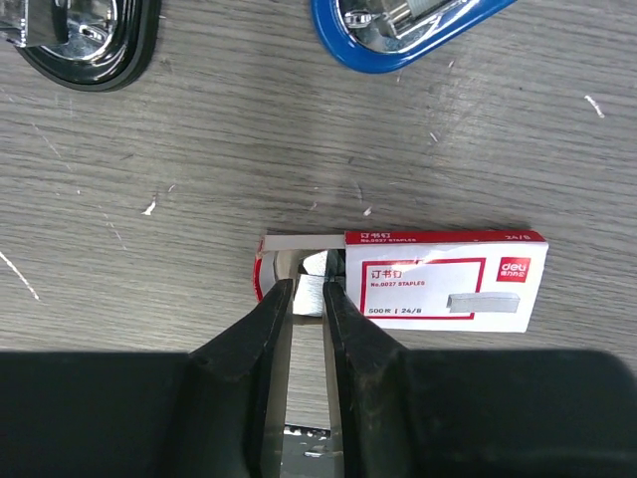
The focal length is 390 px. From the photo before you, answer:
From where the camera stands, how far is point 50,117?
126 mm

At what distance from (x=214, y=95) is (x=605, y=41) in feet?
0.378

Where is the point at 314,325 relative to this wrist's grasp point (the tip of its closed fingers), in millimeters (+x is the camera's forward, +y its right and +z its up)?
(19, 3, -17)

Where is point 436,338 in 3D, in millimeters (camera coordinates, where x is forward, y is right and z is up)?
(169, 54, -41)

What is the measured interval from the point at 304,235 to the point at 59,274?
10.3cm

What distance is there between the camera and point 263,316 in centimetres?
10.5

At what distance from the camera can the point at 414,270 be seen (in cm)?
13.7

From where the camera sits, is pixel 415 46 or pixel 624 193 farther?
pixel 624 193

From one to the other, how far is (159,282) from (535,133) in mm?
147

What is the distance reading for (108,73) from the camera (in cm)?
11.1

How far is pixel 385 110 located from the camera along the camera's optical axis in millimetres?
122

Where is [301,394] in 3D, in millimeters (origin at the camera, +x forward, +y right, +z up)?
(191, -6, -74)

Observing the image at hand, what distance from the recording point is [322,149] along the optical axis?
0.129 m

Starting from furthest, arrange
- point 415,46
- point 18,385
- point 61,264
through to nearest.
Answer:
point 61,264 → point 415,46 → point 18,385

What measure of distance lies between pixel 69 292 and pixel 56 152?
62 mm

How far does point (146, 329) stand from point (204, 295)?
35 millimetres

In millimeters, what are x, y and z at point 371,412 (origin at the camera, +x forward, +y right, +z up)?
(50, 8, -22)

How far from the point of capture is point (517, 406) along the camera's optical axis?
3.1 cm

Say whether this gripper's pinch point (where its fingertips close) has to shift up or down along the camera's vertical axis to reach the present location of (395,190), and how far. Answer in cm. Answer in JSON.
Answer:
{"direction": "up", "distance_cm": 3.6}

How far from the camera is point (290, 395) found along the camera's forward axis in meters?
0.192

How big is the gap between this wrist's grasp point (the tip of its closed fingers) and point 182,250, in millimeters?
51

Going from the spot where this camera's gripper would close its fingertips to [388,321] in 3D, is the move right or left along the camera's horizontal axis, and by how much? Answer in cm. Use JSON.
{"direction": "right", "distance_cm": 3.1}

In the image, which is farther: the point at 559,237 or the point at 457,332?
the point at 457,332

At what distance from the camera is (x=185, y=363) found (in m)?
0.040

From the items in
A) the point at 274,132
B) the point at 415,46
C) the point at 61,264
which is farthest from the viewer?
the point at 61,264

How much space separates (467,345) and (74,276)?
169mm
